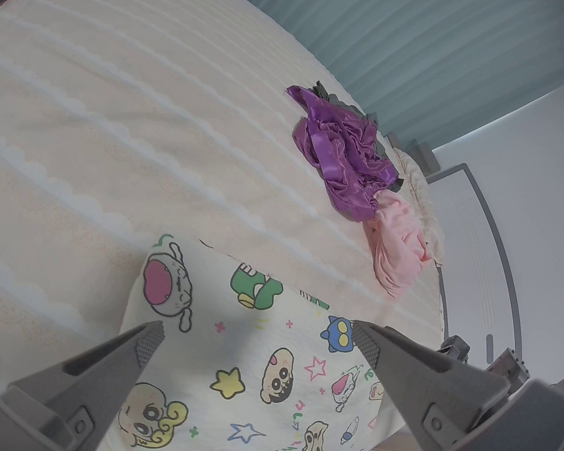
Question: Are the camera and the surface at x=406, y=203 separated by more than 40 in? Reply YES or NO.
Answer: NO.

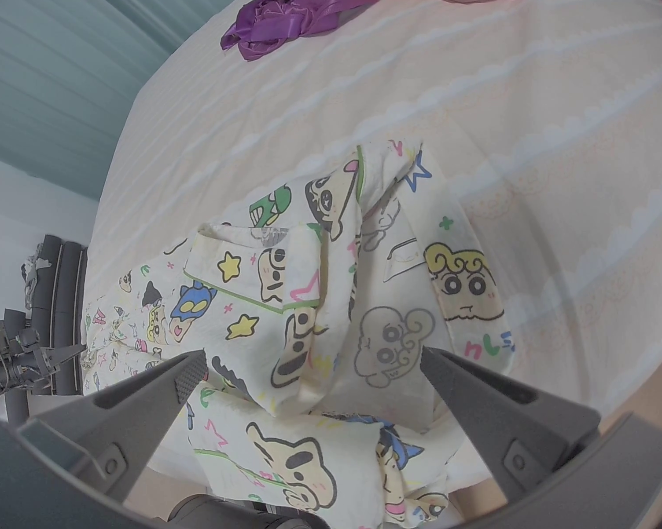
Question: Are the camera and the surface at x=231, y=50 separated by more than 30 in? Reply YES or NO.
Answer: NO.

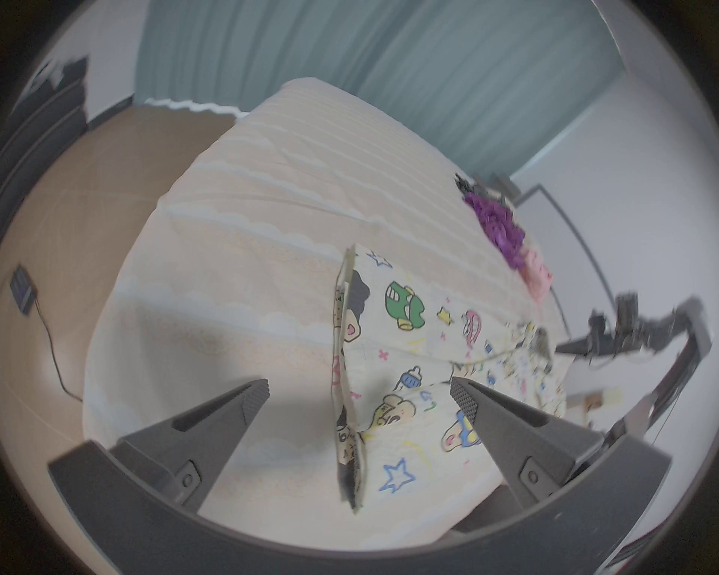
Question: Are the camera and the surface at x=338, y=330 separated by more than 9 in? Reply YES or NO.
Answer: NO.

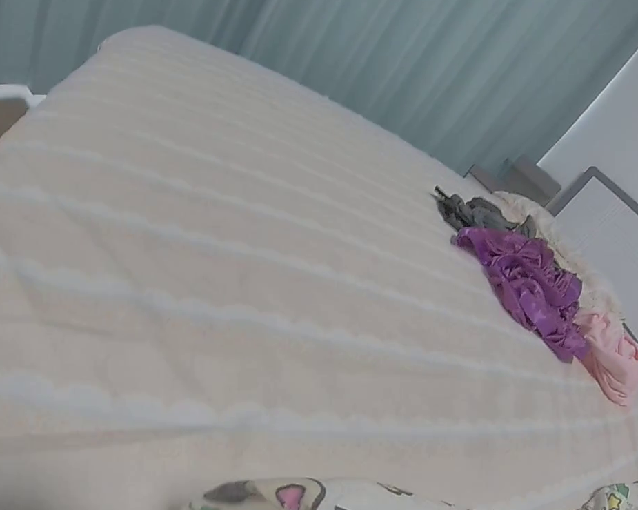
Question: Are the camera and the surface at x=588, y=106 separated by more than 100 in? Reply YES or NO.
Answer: NO.

